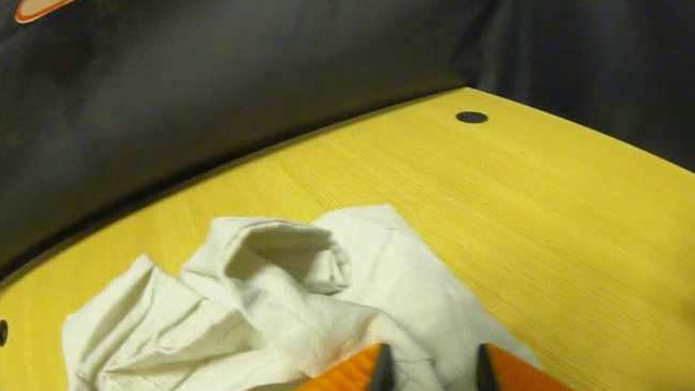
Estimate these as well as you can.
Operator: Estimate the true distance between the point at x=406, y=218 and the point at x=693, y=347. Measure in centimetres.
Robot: 30.6
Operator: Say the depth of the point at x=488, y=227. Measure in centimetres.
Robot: 31.2
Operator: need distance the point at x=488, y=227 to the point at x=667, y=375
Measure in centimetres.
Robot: 22.9
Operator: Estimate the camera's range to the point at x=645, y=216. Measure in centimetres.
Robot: 28.1
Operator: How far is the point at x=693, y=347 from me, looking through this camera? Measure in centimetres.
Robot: 14.0
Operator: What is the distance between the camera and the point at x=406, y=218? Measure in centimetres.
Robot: 34.0
